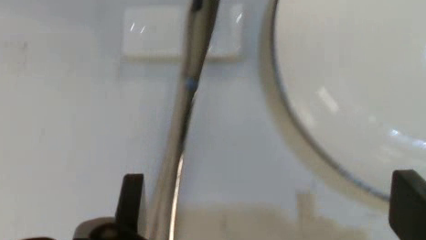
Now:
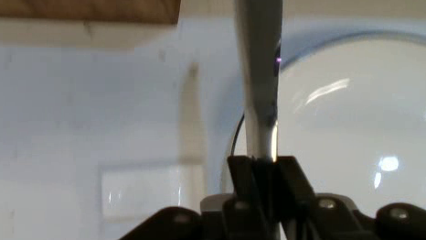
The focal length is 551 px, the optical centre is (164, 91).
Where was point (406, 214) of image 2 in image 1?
on the gripper
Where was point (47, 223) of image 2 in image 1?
[60, 60]
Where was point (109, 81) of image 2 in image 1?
out of view
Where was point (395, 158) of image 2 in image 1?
out of view
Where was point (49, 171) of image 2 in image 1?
[66, 4]
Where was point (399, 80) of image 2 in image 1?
out of view
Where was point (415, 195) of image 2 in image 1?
out of view
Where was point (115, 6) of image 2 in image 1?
out of view
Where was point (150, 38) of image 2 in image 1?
out of view
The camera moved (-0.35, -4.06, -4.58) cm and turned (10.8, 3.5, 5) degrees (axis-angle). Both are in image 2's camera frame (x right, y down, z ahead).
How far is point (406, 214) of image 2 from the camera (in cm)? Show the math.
In image 1: it moves with the camera, so can't triangulate
Depth ≈ 13.5 cm
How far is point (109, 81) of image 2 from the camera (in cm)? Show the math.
In image 1: out of view, so can't triangulate
Depth ≈ 41.5 cm
